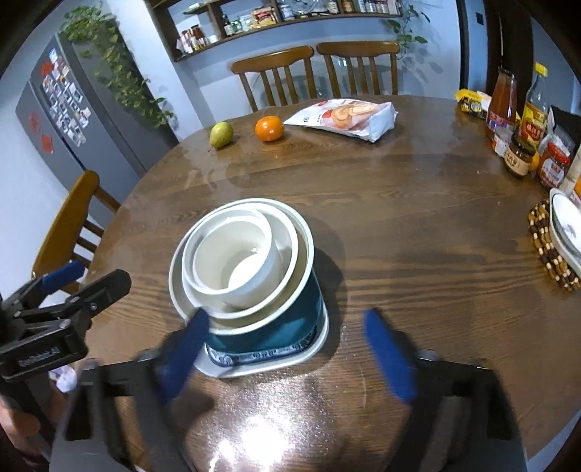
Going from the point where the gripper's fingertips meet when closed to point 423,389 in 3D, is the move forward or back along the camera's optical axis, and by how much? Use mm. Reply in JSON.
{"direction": "back", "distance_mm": 75}

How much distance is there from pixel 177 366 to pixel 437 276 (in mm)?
244

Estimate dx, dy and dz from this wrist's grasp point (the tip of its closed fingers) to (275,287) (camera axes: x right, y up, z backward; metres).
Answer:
(-0.012, 0.005, -0.051)

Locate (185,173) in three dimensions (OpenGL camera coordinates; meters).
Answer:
(-0.242, 0.176, -0.464)

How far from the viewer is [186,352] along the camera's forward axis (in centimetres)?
8.2

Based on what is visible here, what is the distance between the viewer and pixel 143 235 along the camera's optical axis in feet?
1.217

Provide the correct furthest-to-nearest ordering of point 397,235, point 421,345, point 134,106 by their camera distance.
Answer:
point 134,106 > point 397,235 > point 421,345

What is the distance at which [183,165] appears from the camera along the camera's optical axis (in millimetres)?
491

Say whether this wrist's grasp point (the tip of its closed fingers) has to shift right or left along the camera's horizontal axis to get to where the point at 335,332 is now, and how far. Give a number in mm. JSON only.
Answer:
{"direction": "right", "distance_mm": 44}

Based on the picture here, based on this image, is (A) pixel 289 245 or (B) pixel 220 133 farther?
(B) pixel 220 133

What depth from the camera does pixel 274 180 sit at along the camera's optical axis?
0.355 m

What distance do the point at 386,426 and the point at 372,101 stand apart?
2.166 ft

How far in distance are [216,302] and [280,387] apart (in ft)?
0.336

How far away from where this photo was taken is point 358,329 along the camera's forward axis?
19.8 cm

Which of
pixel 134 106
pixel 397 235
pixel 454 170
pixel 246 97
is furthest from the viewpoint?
pixel 246 97

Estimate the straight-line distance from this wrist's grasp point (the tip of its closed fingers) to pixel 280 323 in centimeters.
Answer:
6.0

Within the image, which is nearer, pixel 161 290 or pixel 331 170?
pixel 161 290

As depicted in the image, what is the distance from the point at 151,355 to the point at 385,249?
0.787 ft

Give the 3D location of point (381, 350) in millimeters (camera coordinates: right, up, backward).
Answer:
(42, -46, -88)

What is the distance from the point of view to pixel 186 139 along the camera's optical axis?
1.995ft

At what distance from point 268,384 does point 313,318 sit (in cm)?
8.2

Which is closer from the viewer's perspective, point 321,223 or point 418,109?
point 321,223

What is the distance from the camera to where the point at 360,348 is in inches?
7.39

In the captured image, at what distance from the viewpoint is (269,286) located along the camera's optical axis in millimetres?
175

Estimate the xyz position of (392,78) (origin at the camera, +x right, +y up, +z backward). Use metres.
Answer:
(0.549, 0.898, -0.838)

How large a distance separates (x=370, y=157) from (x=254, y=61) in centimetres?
100.3

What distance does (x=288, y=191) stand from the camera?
330mm
